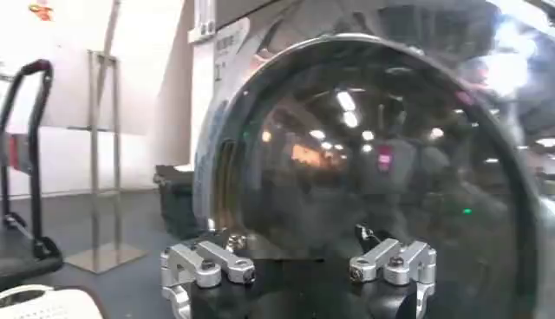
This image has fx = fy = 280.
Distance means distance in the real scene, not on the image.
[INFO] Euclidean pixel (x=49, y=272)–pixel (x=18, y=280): 11 centimetres.
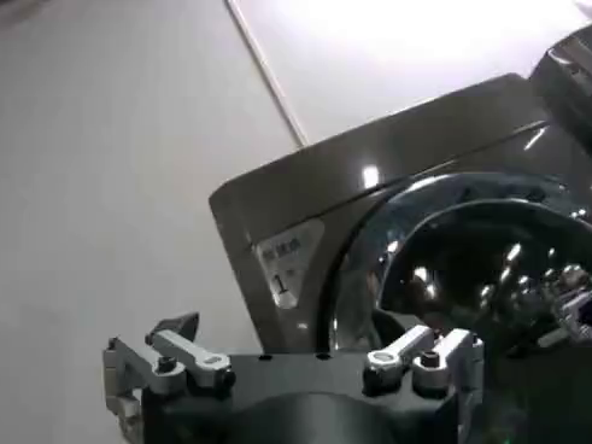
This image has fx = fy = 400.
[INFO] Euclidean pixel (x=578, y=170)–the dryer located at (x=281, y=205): 53 centimetres.
